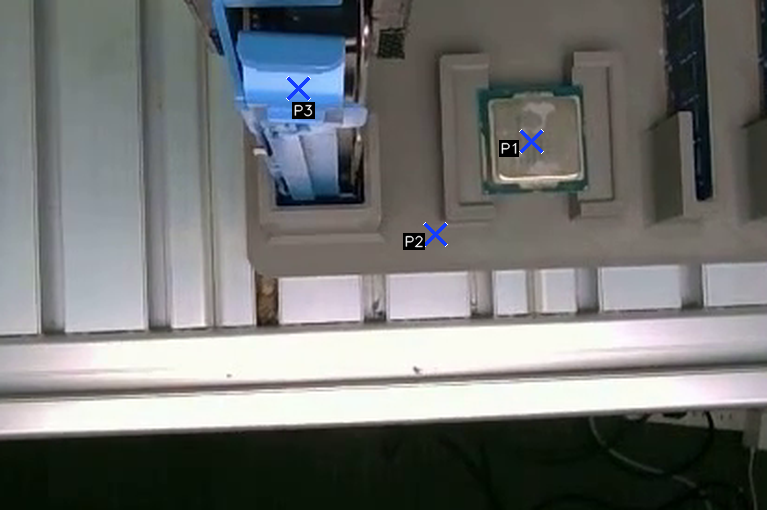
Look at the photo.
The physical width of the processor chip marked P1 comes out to 1.5 inches.
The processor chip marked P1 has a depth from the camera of 10.1 inches.
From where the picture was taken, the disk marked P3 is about 5.1 inches away.
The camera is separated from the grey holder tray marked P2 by 10.6 inches.
